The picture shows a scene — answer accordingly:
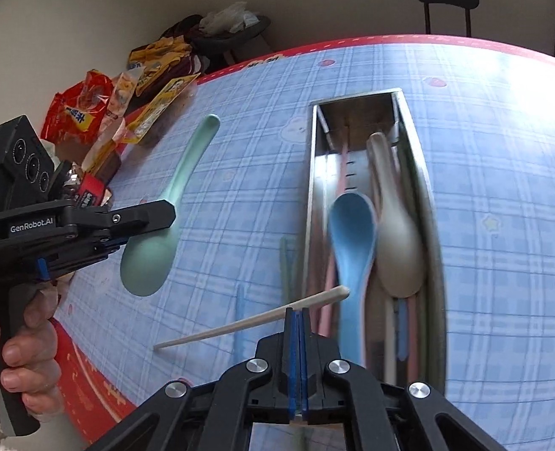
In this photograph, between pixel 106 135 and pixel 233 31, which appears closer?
pixel 106 135

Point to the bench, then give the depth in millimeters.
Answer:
(507, 203), 158 millimeters

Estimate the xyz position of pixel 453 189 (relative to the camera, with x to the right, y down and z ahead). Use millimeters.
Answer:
(151, -35, 188)

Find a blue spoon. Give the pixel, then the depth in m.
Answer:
(350, 236), 0.190 m

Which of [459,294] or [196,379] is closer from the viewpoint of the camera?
[459,294]

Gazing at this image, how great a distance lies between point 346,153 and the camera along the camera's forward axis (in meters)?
0.250

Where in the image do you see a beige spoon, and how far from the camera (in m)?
[397, 241], 0.166 m

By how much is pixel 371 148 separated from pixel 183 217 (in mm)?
232

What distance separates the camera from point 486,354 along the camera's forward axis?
0.121 meters

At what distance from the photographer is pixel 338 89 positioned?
314mm

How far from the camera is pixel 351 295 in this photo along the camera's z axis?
162 millimetres

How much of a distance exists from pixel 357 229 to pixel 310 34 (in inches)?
46.07

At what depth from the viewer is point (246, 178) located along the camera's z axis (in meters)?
0.296

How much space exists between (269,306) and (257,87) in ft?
1.177

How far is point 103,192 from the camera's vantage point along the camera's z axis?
422 mm

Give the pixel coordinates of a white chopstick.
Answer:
(249, 322)

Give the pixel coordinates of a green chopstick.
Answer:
(284,258)

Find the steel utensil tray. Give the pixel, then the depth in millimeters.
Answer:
(311,203), 195 millimeters

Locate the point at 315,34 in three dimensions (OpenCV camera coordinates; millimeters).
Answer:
(152, -880, 947)

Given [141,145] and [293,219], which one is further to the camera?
[141,145]

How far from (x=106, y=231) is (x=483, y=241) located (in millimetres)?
262

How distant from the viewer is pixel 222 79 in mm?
490

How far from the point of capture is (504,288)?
13.4 cm
